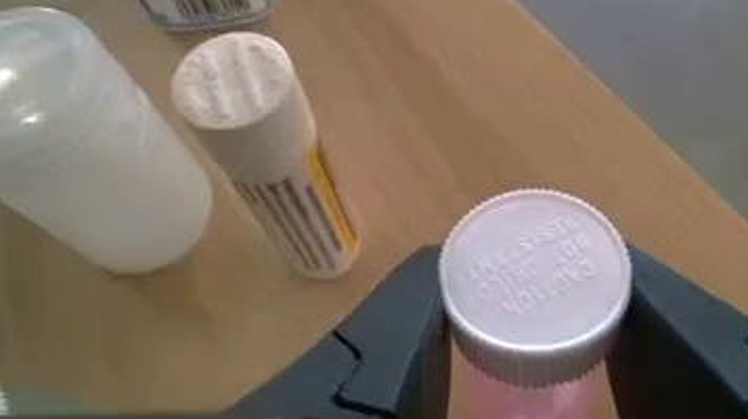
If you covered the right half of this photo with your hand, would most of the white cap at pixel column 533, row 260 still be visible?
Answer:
no
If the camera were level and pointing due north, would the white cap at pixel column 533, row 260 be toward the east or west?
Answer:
east
